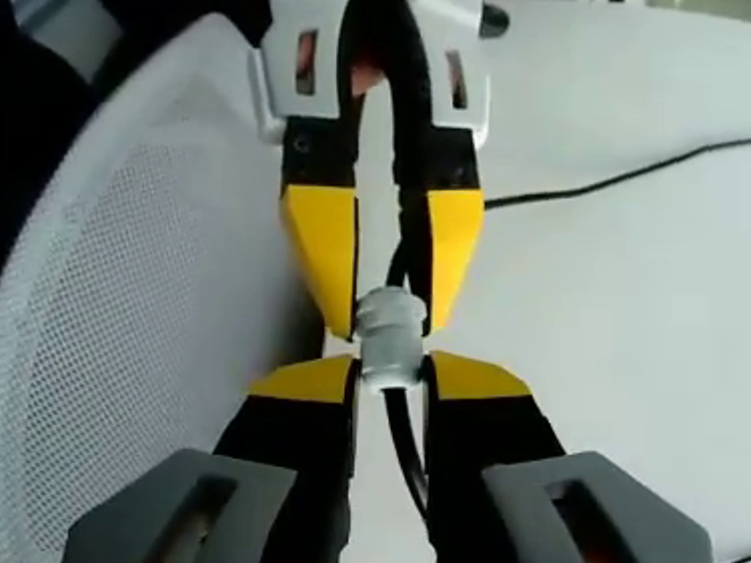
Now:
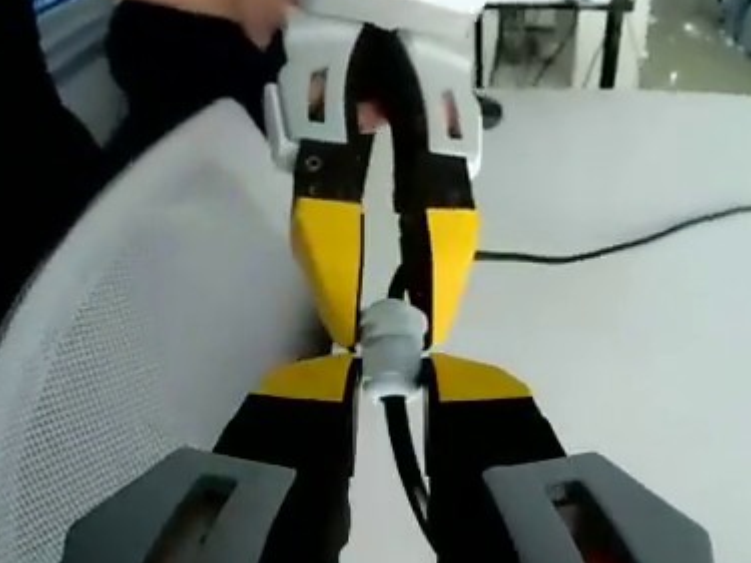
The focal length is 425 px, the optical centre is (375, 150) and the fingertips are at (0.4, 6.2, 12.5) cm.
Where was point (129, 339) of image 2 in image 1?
[123, 288]
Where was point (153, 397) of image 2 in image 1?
[152, 351]
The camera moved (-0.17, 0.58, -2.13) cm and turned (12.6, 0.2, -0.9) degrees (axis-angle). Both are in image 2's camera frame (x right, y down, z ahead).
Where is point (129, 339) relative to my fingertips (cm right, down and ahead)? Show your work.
In image 1: (123, 288)
Lens distortion: too large to triangulate
Estimated depth ≈ 21.1 cm
Right of the camera ≈ -15.2 cm
Down from the camera ≈ 11.7 cm
From the fingertips = (right, down, depth) - fingertips = (-15.2, 11.7, 21.1) - (0.4, 6.2, 12.5) = (-15.6, 5.5, 8.6) cm
Is that point where the fingertips would close? no
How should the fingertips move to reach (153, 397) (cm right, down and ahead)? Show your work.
In image 1: (152, 351)
Lens distortion: too large to triangulate
Estimated depth ≈ 20.4 cm
Right of the camera ≈ -13.8 cm
Down from the camera ≈ 15.3 cm
From the fingertips = (right, down, depth) - fingertips = (-13.8, 15.3, 20.4) - (0.4, 6.2, 12.5) = (-14.2, 9.1, 7.9) cm
Is that point where the fingertips would close? no
